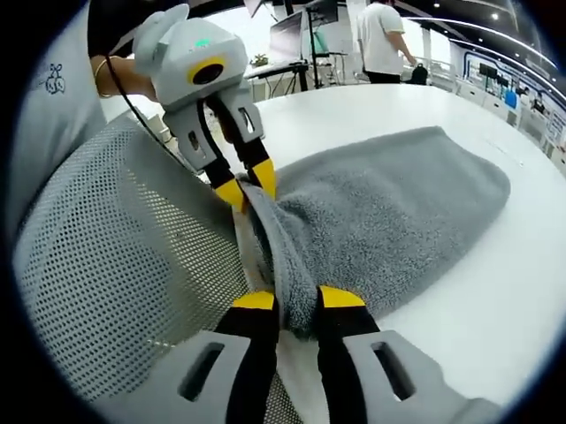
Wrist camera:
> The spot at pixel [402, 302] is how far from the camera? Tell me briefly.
Depth: 11.0 centimeters.
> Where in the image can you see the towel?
[389, 212]
